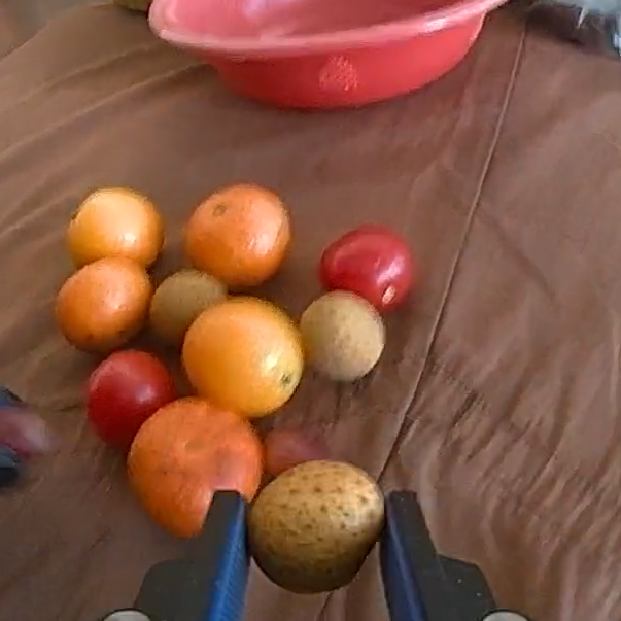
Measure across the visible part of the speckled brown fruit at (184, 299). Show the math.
True span ≈ 2.7 cm
Edge pixels: (153, 331), (209, 275)
Apparent span = √((209 − 153)² + (331 − 275)²) = 79 px
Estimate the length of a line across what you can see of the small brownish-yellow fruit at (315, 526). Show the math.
True span ≈ 2.5 cm
Edge pixels: (315, 461), (315, 592)
Apparent span = 592 − 461 = 131 px
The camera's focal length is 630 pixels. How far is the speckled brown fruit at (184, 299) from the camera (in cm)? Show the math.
Distance from the camera = focal length × true span ÷ apparent span = 630 × 2.7 ÷ 79 = 21.5 cm
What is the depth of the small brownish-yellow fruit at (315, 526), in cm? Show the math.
Distance from the camera = focal length × true span ÷ apparent span = 630 × 2.5 ÷ 131 = 12.0 cm
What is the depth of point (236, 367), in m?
0.182
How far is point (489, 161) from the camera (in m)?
0.255
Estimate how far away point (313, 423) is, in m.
0.195
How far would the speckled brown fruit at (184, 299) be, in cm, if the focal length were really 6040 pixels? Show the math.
Distance from the camera = focal length × true span ÷ apparent span = 6040 × 2.7 ÷ 79 = 206.4 cm
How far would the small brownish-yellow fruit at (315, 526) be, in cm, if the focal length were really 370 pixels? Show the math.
Distance from the camera = focal length × true span ÷ apparent span = 370 × 2.5 ÷ 131 = 7.1 cm
